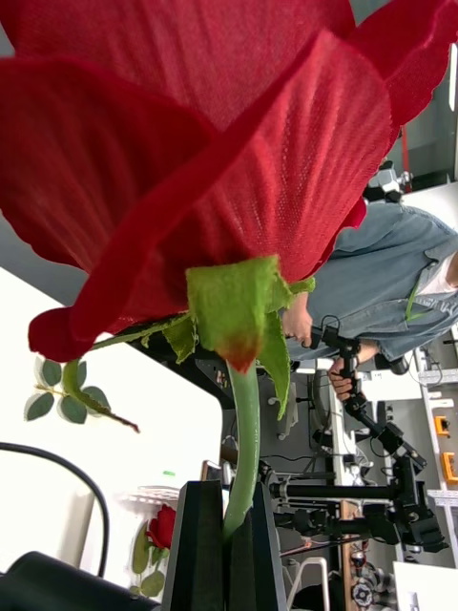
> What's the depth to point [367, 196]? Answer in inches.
139
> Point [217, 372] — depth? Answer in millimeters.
2260
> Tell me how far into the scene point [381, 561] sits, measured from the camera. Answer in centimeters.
278
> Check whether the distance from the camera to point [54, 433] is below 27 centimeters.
No
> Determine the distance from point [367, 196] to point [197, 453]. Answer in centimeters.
332
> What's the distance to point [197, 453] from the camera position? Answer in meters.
0.86
